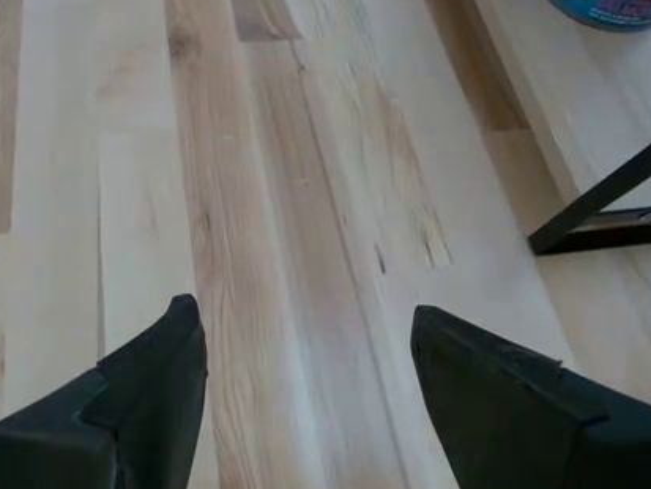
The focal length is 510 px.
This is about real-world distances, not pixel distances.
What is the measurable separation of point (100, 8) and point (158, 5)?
0.037m

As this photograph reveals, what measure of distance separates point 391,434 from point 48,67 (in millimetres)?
273

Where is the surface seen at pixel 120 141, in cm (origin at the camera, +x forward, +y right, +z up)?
(26.8, -11.3, 5.7)

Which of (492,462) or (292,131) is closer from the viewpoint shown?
(492,462)

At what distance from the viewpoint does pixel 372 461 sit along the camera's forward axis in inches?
8.83

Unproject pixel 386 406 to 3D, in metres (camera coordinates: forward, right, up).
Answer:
(0.236, 0.027, -0.073)

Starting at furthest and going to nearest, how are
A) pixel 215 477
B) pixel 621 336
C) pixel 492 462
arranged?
1. pixel 621 336
2. pixel 215 477
3. pixel 492 462

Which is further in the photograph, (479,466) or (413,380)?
(413,380)

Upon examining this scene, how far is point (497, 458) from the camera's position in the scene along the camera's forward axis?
0.258ft

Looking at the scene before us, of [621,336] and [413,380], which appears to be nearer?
[413,380]

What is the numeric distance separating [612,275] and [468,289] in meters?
0.081

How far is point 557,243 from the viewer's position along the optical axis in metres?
0.272

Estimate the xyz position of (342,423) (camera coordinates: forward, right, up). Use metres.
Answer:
(0.229, 0.007, -0.079)

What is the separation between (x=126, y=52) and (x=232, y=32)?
6.7 cm

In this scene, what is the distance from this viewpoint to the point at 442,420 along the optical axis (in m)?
0.096

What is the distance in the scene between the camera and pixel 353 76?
1.035 feet

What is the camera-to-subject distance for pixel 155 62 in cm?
29.5

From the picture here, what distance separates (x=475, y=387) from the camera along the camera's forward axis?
0.276 ft

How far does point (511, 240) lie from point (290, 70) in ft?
0.527

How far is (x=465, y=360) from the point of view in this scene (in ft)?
0.283

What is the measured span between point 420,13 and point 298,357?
24.7cm

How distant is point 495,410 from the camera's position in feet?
0.257

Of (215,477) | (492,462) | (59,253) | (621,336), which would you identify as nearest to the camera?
(492,462)
